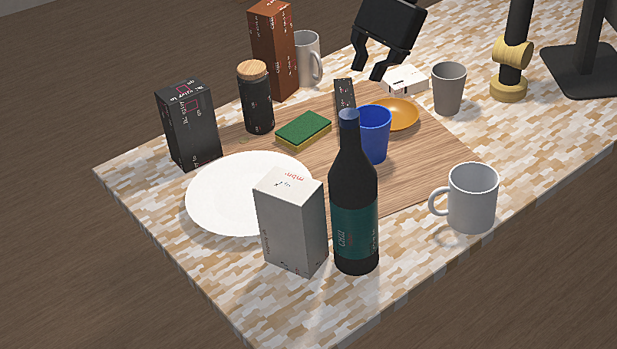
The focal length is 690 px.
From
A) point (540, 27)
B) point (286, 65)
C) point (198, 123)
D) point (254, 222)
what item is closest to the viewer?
point (254, 222)

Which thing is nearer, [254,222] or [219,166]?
[254,222]

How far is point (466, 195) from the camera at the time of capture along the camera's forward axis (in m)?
1.134

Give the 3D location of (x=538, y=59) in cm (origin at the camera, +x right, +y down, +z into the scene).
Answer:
(53.7, -26.9, 160.1)

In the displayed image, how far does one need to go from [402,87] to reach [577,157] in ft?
1.293

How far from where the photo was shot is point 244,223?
48.92 inches

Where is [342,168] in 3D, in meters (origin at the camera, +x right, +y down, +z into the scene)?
(0.050, -0.009, 1.011)

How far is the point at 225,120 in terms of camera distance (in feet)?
4.962

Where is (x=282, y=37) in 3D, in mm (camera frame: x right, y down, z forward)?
(-57, -291, 1463)

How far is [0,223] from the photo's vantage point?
258.0cm

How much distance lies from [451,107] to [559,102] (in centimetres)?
23.7

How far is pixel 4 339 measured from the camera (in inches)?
84.98

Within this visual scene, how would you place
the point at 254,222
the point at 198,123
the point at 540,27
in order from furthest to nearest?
1. the point at 540,27
2. the point at 198,123
3. the point at 254,222

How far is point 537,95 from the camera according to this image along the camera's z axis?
4.889 ft

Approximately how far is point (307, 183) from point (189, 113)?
1.156 feet

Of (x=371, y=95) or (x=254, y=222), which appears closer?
(x=254, y=222)

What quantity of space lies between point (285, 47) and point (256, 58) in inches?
2.77

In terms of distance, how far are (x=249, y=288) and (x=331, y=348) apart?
0.182m

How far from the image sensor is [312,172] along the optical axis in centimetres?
134.5

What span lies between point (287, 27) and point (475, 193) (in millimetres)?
581

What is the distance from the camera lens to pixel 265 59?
1.490 meters

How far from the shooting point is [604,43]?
1614 millimetres

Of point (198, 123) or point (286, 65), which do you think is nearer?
point (198, 123)
